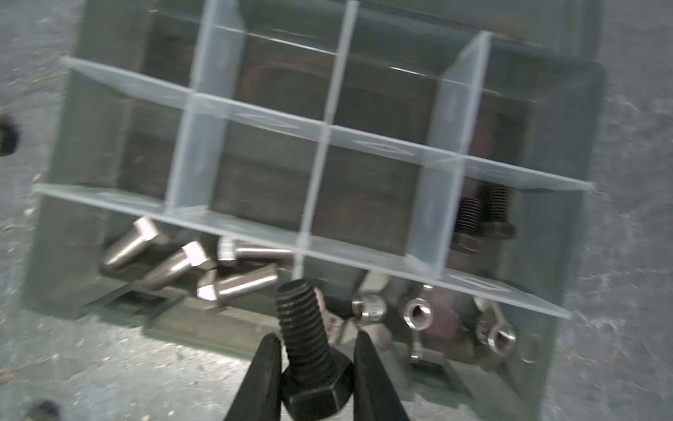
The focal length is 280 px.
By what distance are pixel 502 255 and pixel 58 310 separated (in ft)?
0.92

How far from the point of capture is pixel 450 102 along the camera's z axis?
0.18m

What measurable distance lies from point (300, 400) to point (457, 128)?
146mm

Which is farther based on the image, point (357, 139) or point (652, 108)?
point (652, 108)

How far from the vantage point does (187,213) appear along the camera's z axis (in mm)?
162

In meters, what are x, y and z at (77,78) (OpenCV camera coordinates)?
(-0.148, -0.071, 0.147)

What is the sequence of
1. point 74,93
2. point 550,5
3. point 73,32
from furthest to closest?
point 550,5
point 73,32
point 74,93

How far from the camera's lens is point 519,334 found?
0.19 meters

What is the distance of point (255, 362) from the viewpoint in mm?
72

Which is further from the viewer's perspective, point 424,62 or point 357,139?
point 424,62

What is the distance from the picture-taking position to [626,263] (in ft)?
0.73

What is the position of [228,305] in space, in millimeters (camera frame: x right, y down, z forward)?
(-77, 62, 198)

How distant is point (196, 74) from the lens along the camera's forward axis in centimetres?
14.0

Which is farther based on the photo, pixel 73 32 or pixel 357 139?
pixel 73 32

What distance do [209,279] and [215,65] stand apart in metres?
0.12

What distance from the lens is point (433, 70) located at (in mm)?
200

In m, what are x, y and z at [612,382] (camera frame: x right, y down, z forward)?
(0.199, 0.116, 0.226)

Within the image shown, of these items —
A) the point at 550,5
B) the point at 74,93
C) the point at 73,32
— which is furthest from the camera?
the point at 550,5

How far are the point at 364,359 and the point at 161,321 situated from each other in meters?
0.14

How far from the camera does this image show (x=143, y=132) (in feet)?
0.63

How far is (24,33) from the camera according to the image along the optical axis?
18.6 centimetres

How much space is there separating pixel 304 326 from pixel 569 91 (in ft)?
0.70

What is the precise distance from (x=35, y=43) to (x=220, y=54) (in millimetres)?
156
